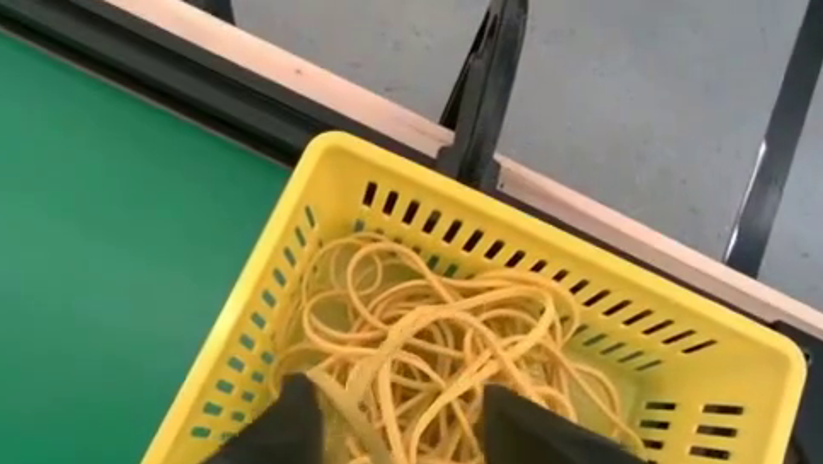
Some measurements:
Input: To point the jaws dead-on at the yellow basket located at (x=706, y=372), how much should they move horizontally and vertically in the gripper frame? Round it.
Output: right by 10 cm, then down by 2 cm
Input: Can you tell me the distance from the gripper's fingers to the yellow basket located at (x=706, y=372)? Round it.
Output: ~12 cm
